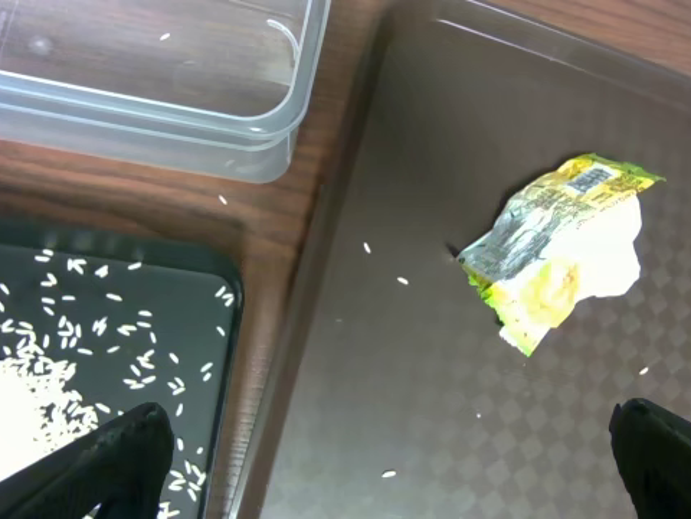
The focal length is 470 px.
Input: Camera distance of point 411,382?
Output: 0.268 m
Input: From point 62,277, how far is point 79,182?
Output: 0.054 m
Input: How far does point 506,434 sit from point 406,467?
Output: 0.062 m
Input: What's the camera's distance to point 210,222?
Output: 0.277 m
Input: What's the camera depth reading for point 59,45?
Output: 0.284 m
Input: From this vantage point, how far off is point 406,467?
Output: 0.260 m
